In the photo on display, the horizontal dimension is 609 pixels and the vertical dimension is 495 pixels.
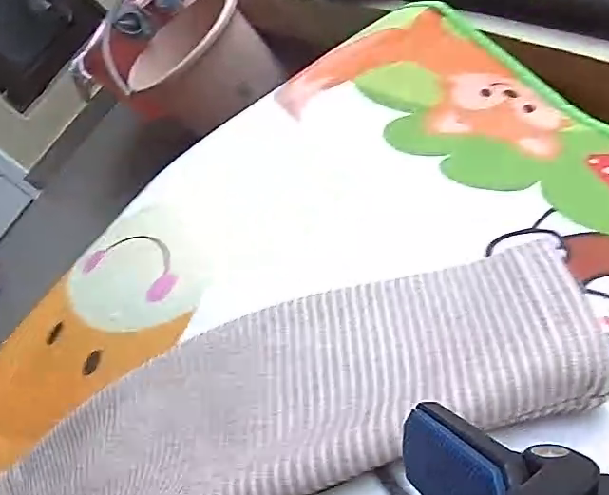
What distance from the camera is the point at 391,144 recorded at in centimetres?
44.9

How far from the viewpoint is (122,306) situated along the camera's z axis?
36.7 cm

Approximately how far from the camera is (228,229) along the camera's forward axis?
1.252ft

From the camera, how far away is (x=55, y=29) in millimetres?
2170

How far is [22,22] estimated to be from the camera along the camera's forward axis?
2117 mm

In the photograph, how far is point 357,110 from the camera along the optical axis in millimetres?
476

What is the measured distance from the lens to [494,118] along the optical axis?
0.47 meters

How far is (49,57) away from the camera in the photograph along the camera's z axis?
7.205 ft
